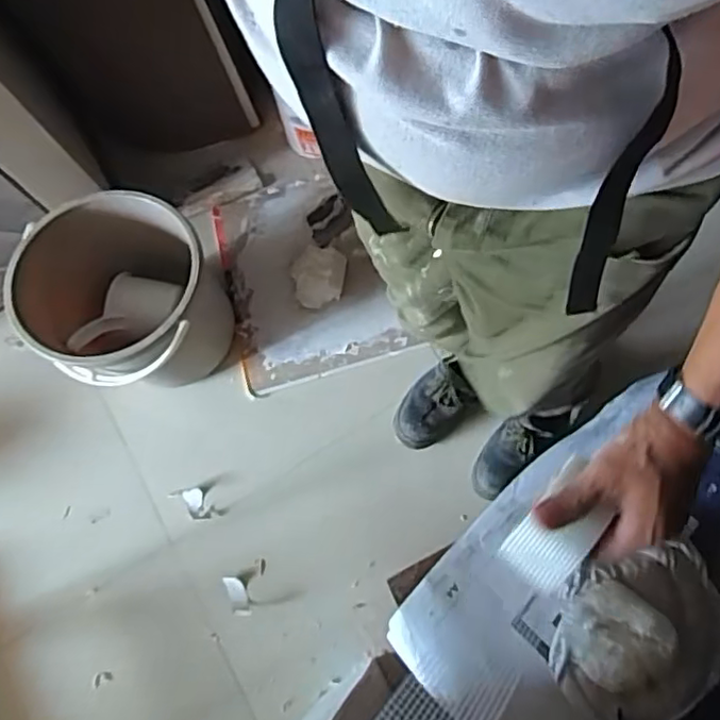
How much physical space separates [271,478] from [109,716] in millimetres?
439

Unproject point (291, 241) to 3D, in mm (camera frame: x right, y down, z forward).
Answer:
(-137, -261, 1425)

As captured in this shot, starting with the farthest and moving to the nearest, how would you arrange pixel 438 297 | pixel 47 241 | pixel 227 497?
pixel 227 497 → pixel 47 241 → pixel 438 297

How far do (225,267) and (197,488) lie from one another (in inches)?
17.81

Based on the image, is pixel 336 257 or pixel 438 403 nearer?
pixel 438 403

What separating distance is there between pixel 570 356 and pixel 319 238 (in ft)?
2.94

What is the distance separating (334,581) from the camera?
122.7cm

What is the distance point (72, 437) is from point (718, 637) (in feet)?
3.77

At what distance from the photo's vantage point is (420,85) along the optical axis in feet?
0.92

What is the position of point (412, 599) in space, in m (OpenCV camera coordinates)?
(0.063, 0.258, 0.723)

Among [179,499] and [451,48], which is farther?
[179,499]

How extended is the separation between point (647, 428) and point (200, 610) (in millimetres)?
990

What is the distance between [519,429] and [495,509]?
0.43 m

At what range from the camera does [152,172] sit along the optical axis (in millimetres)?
1474

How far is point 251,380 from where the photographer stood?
1347 mm

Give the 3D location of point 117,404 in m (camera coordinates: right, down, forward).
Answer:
(-0.448, 0.078, 1.338)

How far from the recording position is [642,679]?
63.5 cm

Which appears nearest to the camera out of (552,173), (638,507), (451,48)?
(451,48)

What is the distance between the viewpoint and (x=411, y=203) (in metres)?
0.50

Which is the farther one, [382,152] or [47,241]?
[47,241]

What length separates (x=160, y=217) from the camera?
1.16 metres

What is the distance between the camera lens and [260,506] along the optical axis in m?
1.29

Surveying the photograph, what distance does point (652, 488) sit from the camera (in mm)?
425
